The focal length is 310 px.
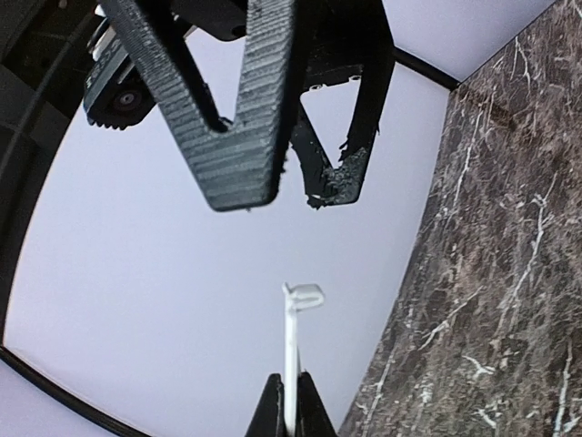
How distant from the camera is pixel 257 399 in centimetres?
65.2

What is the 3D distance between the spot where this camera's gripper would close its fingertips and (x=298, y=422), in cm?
2.5

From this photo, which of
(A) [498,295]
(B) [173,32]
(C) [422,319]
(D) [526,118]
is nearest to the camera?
(B) [173,32]

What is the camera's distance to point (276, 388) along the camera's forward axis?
0.079m

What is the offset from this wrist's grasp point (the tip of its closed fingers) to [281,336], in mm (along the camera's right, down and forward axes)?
(-6, 209, 581)

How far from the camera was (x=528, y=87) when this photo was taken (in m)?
0.389

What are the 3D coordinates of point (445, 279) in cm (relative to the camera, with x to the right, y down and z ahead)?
(29.0, 10.6, 50.1)

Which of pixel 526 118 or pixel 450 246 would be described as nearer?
pixel 526 118

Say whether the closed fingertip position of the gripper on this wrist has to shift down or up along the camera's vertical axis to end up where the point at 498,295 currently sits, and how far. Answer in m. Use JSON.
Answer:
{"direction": "down", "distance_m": 0.049}

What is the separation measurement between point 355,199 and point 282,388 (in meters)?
0.077

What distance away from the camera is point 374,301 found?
690 millimetres

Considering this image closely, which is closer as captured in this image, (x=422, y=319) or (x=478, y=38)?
(x=422, y=319)

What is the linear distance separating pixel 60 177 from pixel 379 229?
82.6cm

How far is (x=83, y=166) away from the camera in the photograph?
68.1cm

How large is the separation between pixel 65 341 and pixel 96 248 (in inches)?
10.71

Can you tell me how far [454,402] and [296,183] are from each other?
0.548m

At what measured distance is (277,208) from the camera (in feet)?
2.312

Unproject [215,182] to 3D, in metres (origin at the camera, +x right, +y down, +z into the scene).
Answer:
(-0.014, -0.008, 0.062)

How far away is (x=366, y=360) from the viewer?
0.672m

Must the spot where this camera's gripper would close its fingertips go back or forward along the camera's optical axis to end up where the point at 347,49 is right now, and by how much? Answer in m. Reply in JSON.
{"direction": "forward", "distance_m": 0.029}

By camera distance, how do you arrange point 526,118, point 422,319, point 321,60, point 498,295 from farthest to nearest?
1. point 422,319
2. point 526,118
3. point 498,295
4. point 321,60

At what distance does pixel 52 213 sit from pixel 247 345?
0.603 meters

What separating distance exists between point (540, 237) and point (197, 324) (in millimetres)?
671

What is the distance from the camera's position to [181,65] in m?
0.061

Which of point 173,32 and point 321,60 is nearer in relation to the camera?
point 173,32

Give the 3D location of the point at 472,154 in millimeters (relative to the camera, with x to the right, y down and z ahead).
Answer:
(382, -132, 542)

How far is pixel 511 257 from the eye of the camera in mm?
349
